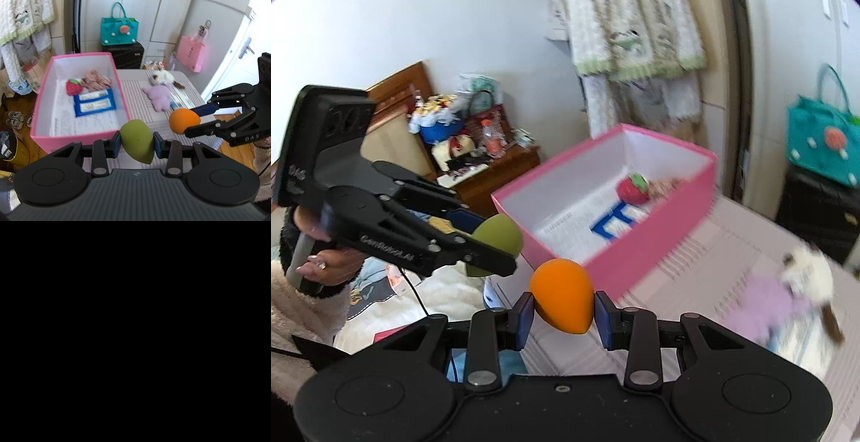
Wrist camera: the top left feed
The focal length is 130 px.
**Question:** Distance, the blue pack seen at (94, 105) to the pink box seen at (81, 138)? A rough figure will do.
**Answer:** 7 in or so.

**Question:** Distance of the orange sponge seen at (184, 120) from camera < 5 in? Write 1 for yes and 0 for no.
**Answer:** 0

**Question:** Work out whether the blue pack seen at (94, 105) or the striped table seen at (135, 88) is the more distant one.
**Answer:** It's the striped table.

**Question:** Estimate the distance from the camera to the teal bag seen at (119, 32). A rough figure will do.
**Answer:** The teal bag seen at (119, 32) sits about 34 in away.

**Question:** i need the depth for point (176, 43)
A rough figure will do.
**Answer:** It's roughly 51 in from the lens.

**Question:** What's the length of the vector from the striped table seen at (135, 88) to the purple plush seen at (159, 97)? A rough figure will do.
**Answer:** I get 4 in.

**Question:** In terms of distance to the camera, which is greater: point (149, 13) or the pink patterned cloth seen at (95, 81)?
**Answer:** Point (149, 13) is farther.

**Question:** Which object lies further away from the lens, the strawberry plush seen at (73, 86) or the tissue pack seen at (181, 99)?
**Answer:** The tissue pack is the farther one.

